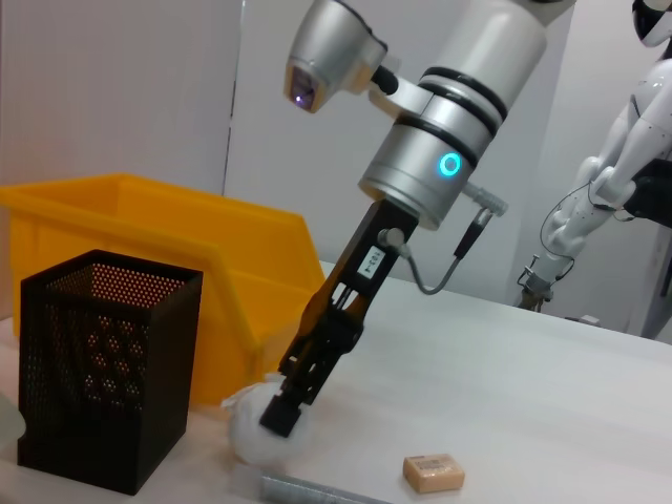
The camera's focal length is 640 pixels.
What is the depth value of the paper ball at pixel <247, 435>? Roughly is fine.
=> around 36 centimeters
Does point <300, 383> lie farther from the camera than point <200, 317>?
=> no
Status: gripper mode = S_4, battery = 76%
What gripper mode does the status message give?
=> S_4
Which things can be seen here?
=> Robot arm, yellow bin, black mesh holder, crumpled white object, small tan block, grey bar
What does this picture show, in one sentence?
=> A robot arm with a black gripper reaches down to a crumpled white object on a white table, beside a yellow bin and a black mesh holder.
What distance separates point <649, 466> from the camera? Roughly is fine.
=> around 47 centimeters
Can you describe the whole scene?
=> A silver and white robot arm with a glowing blue ring light angles down over a white tabletop, its black gripper at a crumpled white object. A yellow bin and a black mesh holder stand on the left, while a small tan block and a grey bar lie near the front. Another white robot arm is visible in the background on the right, against pale surfaces.
